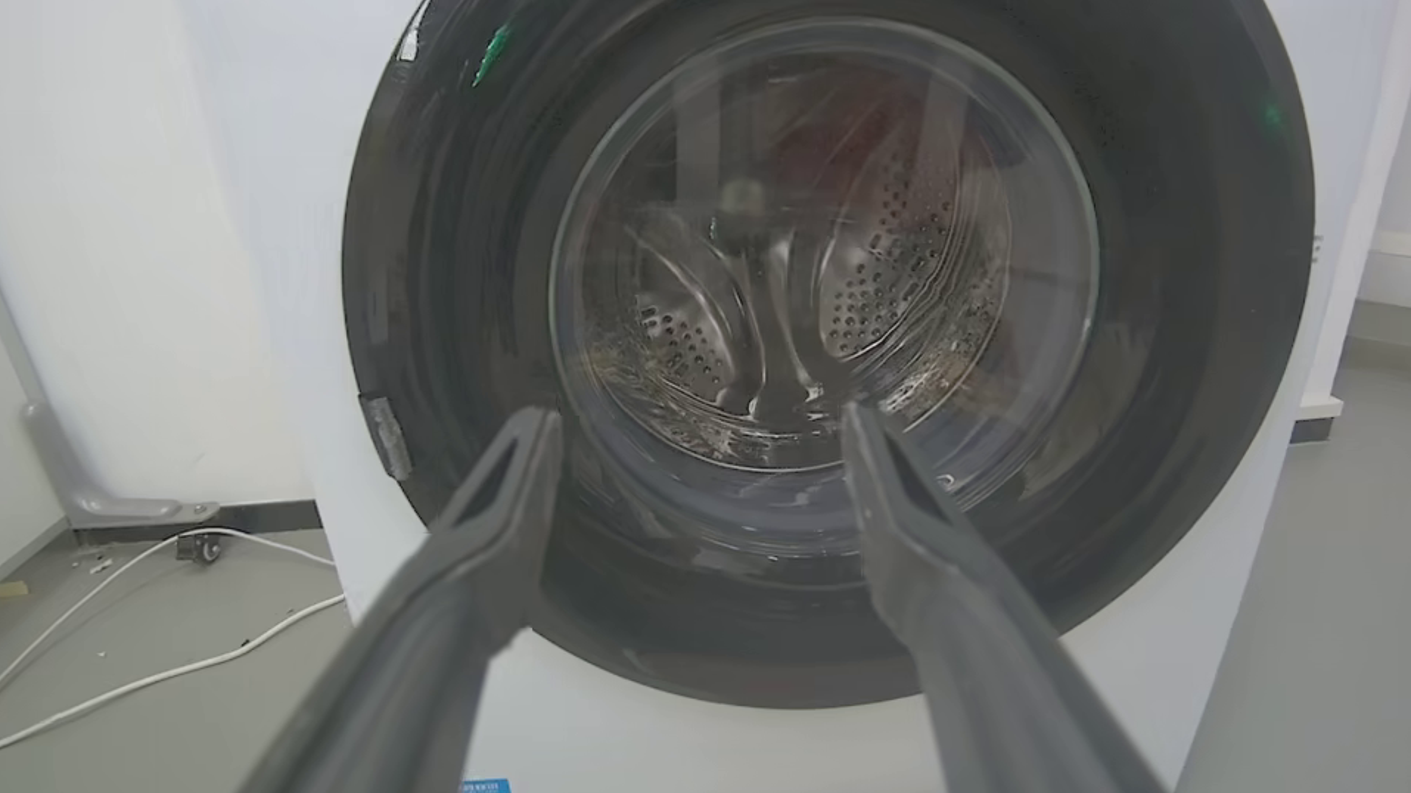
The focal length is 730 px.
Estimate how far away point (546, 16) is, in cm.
31.2
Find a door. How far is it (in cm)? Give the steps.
Position in the image: (1193, 317)
Edges: (344, 291), (1307, 291)
Apparent size = 1307 - 344 = 963 px
True size: about 48.5 cm
Depth = focal length * true size / apparent size = 730 * 48.5 / 963 = 36.8 cm
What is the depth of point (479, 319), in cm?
37.4
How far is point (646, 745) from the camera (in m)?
0.526
